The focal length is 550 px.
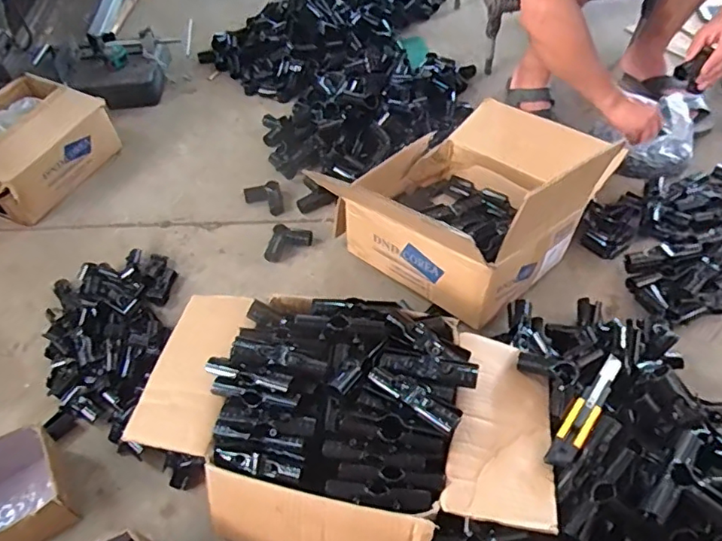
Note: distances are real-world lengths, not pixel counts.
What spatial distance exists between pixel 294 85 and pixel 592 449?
1.129m

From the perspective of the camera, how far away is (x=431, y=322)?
2.759ft

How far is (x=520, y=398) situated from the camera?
78.8 centimetres

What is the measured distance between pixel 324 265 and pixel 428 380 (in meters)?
0.415

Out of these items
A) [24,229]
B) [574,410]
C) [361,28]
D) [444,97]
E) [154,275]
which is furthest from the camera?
[361,28]

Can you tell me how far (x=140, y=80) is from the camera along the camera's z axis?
1.473 metres

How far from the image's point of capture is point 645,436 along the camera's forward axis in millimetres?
771

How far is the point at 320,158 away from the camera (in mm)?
1223

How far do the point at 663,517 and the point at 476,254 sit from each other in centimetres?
40.8

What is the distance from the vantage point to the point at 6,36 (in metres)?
1.546

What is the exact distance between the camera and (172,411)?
770 mm

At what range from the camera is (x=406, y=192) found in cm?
118.7

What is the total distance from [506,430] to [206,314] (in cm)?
47.5

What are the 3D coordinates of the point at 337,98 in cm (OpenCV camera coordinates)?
(-5.6, -39.1, 127.2)

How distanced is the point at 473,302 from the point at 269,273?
42.0 centimetres

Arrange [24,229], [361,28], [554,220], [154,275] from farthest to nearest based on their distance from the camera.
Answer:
[361,28] → [24,229] → [154,275] → [554,220]

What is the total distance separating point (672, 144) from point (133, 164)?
1.218 meters

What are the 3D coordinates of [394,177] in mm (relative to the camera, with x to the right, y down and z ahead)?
(63, -186, 1120)

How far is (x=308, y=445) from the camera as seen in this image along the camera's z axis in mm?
713

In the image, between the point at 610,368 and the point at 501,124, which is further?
the point at 501,124

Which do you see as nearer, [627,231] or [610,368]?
[610,368]

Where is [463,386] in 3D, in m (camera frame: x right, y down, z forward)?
(0.138, 0.159, 0.762)

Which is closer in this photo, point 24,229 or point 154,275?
point 154,275
